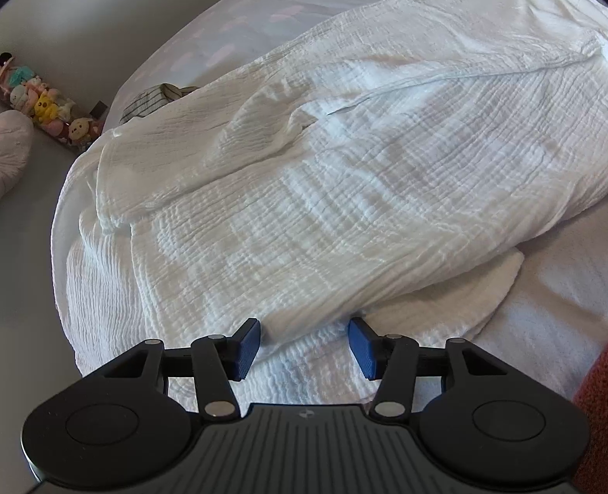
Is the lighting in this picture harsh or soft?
Soft and fairly dim
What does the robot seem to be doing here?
Handling or folding white fabric
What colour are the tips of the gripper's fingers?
The fingertips are dark blue.
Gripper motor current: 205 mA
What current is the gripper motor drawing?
205 mA
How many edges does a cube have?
12
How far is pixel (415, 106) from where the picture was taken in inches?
8.4
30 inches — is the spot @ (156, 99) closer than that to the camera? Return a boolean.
True
